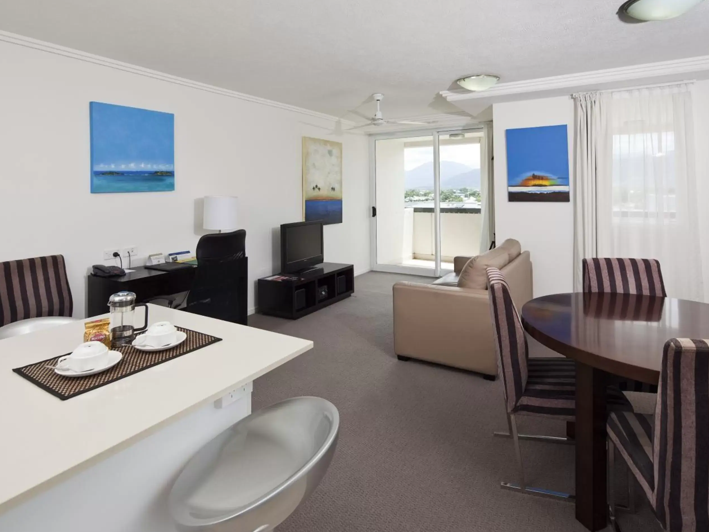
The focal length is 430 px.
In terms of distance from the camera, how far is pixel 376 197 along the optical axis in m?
7.35

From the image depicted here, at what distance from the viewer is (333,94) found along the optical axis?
189 inches

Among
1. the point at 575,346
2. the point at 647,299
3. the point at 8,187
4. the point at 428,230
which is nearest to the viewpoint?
the point at 575,346

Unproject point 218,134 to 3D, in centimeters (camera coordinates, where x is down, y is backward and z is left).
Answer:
(-138, -455, 143)

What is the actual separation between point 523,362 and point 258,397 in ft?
5.85

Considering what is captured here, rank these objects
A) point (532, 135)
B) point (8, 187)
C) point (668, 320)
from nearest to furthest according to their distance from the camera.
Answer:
1. point (668, 320)
2. point (8, 187)
3. point (532, 135)

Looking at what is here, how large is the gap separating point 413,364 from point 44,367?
2713mm

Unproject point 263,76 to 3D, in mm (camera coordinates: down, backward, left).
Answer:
(-1778, -4077, 855)

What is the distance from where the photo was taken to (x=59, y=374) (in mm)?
1239

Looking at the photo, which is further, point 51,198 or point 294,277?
point 294,277

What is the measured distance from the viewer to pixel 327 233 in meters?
6.32

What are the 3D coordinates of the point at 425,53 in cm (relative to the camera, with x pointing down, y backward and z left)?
(-170, -346, -57)

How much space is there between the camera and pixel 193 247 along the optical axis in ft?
14.5

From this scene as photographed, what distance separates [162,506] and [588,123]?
486 cm

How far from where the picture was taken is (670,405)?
48.5 inches

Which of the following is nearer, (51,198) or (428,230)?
(51,198)

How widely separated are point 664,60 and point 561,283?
229 centimetres

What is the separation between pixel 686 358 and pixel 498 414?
1.69 meters

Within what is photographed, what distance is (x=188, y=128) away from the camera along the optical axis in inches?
167

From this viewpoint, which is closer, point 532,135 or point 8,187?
point 8,187

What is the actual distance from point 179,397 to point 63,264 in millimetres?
2775

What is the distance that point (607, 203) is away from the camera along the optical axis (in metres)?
4.44

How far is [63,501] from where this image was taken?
109 centimetres
